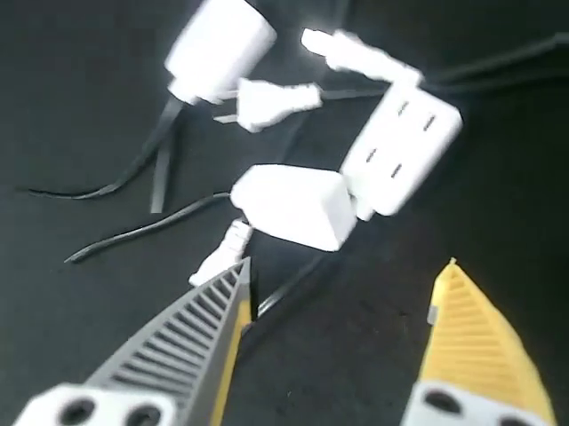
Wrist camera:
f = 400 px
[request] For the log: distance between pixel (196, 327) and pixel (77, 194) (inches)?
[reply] 7.4
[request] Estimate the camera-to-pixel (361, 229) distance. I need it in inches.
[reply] 7.4
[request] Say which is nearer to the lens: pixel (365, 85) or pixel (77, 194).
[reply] pixel (365, 85)
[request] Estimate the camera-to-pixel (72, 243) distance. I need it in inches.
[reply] 10.0
